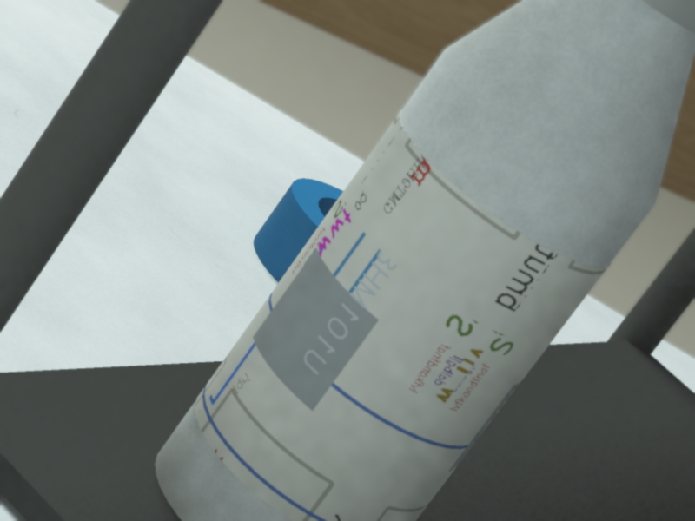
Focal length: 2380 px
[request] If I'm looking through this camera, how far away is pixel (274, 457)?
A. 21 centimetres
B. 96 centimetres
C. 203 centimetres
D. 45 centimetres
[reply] D.
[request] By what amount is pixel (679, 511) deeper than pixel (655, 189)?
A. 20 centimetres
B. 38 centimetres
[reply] A.
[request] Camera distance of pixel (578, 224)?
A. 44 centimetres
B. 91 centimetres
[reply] A.
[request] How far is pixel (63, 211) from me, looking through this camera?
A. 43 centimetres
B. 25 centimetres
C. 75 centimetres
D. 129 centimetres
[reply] A.
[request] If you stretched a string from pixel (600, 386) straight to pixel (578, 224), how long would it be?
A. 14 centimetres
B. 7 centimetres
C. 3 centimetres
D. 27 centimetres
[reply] D.
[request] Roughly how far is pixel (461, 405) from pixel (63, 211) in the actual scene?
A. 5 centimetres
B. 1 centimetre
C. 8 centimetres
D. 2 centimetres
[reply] C.
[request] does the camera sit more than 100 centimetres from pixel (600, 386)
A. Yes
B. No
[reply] B.
